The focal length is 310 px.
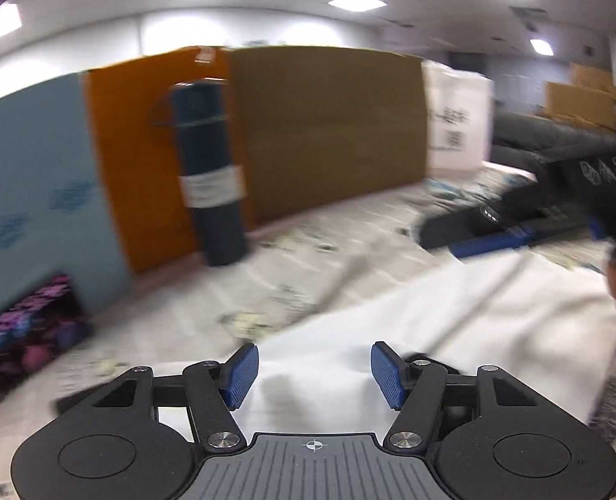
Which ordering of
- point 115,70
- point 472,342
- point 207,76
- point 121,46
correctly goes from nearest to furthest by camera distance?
point 472,342 < point 115,70 < point 207,76 < point 121,46

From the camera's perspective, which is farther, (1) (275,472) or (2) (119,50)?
(2) (119,50)

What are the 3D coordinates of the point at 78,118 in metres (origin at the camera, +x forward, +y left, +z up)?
(0.236, 0.239, 0.142)

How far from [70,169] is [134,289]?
16.6 centimetres

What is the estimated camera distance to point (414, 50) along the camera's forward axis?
4837mm

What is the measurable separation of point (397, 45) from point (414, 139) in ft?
19.316

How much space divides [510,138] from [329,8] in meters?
4.004

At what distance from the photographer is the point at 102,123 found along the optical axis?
28.9 cm

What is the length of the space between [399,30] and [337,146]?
606.7cm

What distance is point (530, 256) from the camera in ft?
0.931

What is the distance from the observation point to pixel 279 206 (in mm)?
485

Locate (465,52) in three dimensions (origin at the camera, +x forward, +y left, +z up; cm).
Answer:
(470.4, -308.0, 404.8)

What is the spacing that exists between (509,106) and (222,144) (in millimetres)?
6338

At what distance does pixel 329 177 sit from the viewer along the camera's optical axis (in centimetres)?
51.1

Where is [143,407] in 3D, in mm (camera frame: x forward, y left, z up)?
(65, 44, -40)

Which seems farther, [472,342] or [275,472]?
[472,342]

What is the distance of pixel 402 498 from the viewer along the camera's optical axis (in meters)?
0.040

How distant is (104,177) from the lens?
0.313 metres

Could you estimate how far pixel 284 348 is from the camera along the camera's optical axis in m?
0.199

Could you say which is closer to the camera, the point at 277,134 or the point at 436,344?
the point at 436,344

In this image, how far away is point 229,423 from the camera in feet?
0.208

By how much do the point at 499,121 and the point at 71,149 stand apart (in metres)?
1.885

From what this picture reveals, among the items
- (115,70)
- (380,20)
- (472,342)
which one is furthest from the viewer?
(380,20)
